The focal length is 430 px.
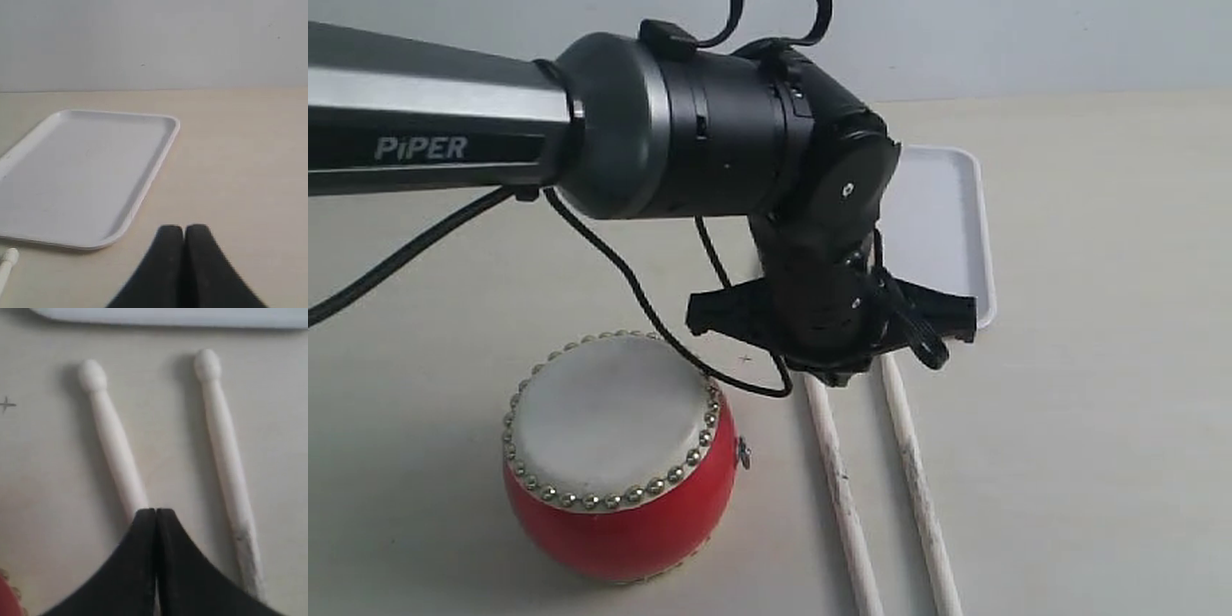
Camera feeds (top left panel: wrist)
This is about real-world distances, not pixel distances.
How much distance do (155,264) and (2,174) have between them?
45.5 cm

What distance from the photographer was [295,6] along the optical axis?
58.5 cm

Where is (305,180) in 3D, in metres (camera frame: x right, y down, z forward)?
(0.162, 0.028, 0.459)

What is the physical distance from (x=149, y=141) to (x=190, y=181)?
100mm

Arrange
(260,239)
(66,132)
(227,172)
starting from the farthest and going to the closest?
(66,132), (227,172), (260,239)

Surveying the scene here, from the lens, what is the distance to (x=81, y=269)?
0.382 meters

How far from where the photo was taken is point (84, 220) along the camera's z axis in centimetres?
43.3

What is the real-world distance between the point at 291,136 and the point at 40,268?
0.331m

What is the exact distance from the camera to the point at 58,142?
56.9 centimetres

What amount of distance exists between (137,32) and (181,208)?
0.311 m

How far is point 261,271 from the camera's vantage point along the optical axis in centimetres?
36.0

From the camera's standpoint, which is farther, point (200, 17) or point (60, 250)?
point (200, 17)

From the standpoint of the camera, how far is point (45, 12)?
25.21 inches

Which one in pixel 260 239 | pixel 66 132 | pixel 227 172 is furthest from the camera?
pixel 66 132

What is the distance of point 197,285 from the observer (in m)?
0.086

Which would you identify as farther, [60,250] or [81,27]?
[81,27]

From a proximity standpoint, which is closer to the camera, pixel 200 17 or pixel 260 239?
pixel 260 239

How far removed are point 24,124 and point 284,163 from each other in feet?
1.190

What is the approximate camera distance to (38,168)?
1.706ft

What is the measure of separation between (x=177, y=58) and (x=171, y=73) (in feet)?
0.089

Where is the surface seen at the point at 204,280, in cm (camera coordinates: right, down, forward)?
(1.0, 2.5, 8.7)

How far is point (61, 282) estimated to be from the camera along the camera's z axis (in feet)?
1.222

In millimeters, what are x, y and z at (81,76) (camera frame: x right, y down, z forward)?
(-114, -123, 694)
